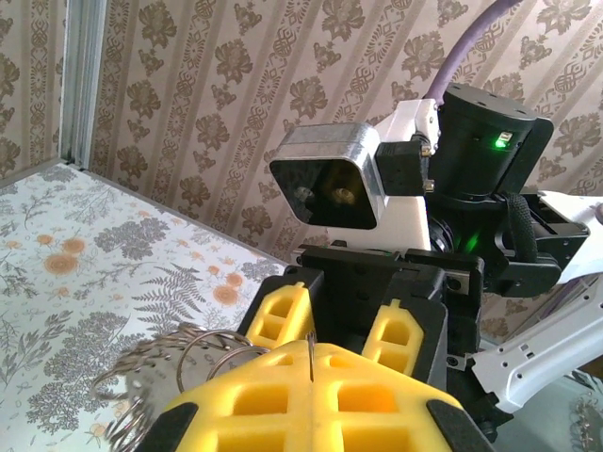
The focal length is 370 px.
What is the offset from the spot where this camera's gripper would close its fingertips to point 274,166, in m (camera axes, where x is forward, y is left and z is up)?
(0.058, 0.014, 0.059)

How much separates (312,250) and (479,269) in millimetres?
79

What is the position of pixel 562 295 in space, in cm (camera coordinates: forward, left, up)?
(72.1, -51.1, -13.6)

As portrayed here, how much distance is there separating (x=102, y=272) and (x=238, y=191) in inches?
11.78

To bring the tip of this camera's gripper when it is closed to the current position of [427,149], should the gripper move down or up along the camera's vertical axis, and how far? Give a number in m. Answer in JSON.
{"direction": "up", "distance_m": 0.066}

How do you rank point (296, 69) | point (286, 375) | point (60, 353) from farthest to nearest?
point (296, 69) > point (60, 353) > point (286, 375)

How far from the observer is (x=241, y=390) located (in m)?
0.070

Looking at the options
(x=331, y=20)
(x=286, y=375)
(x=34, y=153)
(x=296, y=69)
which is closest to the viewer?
(x=286, y=375)

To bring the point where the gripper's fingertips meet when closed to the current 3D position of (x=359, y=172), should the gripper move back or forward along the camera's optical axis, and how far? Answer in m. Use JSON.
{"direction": "forward", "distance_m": 0.043}

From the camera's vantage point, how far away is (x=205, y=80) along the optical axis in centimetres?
64.8

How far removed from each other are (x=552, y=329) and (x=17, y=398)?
576mm

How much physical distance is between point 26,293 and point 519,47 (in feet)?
2.522

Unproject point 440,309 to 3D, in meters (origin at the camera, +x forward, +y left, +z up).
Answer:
(0.139, -0.051, -0.031)

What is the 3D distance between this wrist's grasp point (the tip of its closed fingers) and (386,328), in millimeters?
55

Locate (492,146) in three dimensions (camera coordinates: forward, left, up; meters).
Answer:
(0.193, -0.100, 0.043)

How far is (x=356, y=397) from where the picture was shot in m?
0.072

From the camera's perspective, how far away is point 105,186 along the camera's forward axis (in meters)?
0.689

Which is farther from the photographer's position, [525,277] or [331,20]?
[331,20]

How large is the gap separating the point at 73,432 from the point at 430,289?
403 millimetres

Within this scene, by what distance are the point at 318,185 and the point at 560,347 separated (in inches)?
15.79

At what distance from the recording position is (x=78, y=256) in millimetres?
539

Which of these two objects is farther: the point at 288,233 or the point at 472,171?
the point at 288,233

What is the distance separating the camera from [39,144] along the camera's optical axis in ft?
2.210

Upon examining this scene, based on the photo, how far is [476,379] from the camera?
0.439 meters

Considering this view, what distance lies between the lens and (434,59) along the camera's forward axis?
1.874ft

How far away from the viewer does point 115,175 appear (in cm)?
78.1

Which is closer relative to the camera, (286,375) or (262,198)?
(286,375)
